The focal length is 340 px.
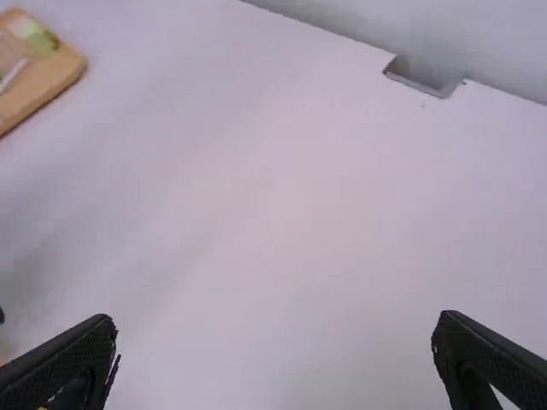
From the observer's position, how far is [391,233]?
0.779ft

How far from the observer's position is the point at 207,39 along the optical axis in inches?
15.70

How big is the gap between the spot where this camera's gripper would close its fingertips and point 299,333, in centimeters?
13.2

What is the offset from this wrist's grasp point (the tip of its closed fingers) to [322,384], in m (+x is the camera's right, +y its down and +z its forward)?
(0.028, 0.071, 0.106)

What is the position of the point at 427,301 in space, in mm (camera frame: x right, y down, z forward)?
(97, 59, 211)

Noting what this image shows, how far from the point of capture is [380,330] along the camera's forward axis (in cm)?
20.9

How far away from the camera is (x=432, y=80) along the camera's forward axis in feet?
1.017

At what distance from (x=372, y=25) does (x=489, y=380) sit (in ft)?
1.178

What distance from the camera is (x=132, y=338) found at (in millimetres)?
239

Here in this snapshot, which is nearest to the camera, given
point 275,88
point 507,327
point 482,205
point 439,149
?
point 507,327

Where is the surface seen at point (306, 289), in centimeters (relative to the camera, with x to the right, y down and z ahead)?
(2.2, 5.6, 23.0)

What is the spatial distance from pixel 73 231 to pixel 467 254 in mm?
317

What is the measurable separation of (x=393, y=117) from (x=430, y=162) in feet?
0.178

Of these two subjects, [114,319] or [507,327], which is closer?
[507,327]

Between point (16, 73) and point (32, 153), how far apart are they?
0.161m

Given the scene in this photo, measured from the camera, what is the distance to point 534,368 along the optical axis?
6.2cm

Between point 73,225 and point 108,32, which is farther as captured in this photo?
point 108,32

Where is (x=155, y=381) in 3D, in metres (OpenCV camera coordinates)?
(-0.080, 0.115, 0.222)

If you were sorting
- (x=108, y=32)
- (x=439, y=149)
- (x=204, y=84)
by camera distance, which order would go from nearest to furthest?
(x=439, y=149)
(x=204, y=84)
(x=108, y=32)

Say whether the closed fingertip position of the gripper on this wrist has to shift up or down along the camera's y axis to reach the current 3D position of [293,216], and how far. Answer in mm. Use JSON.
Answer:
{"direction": "up", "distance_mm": 29}

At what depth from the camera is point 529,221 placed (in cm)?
22.2

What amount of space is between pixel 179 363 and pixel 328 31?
13.80 inches

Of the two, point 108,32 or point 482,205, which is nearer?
point 482,205

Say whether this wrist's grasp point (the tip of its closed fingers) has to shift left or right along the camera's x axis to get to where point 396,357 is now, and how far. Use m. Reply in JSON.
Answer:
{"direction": "right", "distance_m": 0.072}

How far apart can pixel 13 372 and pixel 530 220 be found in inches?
10.74

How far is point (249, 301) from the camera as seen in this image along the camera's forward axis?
23.4cm

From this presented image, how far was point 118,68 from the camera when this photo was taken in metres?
0.407
